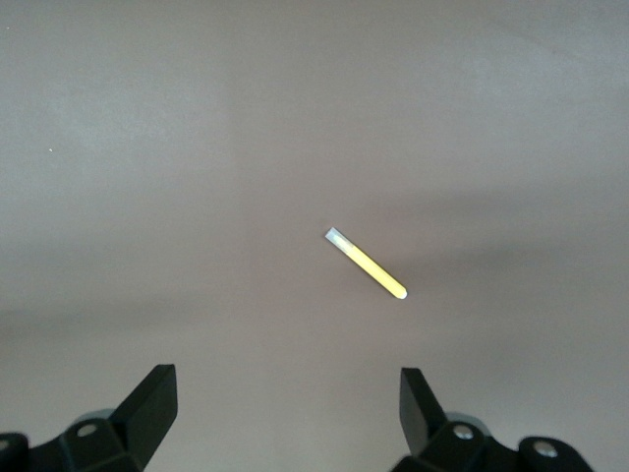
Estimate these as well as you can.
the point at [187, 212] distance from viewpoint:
47.2 cm.
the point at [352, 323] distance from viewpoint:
51.6 cm.
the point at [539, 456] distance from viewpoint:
9.4 cm.
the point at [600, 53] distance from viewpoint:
45.1 cm.
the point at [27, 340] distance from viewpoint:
50.2 cm.
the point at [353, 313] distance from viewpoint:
51.3 cm.
